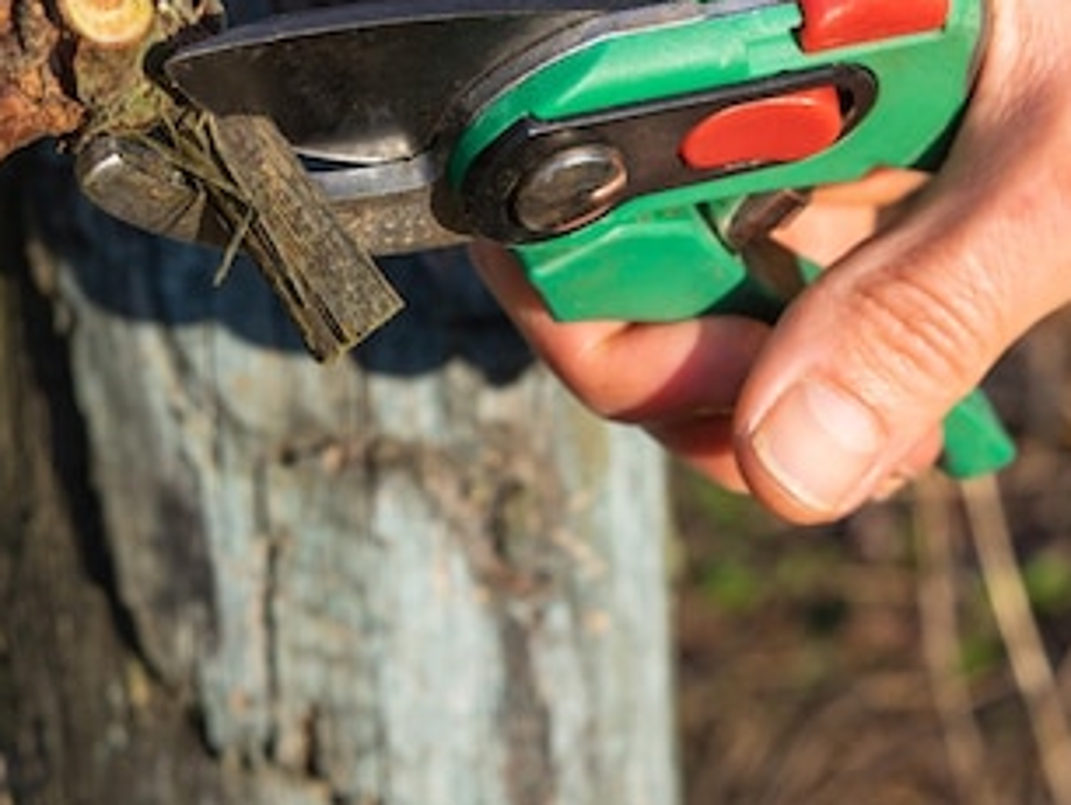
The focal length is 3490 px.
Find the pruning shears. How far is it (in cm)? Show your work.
Position in the image: (631, 117)
Endpoints: (85, 173), (967, 96)
Apparent size = sqrt((967 - 85)^2 + (173 - 96)^2) = 885 px
Real size ≈ 13.8 cm
Depth = focal length * real size / apparent size = 3490 * 13.8 / 885 = 54.4 cm
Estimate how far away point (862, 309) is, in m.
0.557
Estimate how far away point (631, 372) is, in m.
0.593
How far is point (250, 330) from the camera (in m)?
0.633
